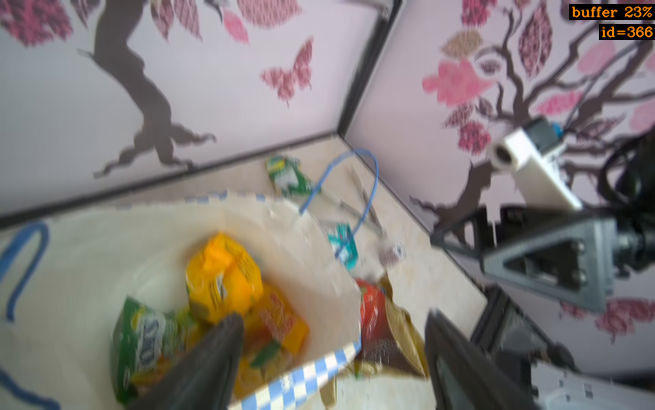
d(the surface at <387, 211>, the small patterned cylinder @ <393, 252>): 0.192 m
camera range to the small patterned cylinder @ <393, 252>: 0.579 m
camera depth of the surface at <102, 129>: 0.436 m
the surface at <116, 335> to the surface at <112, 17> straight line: 0.438 m
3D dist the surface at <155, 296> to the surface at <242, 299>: 0.160 m
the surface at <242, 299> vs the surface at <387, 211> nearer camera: the surface at <242, 299>
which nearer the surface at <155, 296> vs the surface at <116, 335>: the surface at <116, 335>
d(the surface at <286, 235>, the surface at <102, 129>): 0.416 m
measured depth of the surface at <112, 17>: 0.349 m
